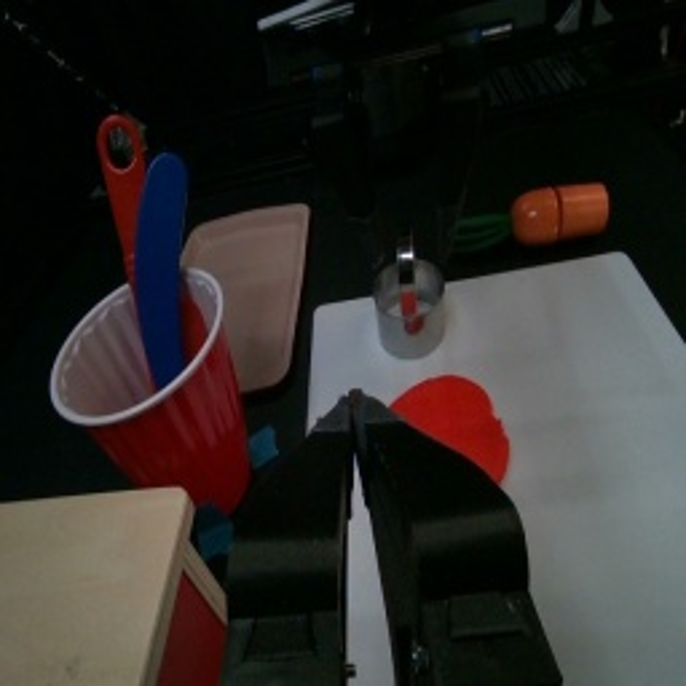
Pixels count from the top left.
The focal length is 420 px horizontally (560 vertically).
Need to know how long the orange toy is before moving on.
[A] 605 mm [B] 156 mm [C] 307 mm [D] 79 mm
D
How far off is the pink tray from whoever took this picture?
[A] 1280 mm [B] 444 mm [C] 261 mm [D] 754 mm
B
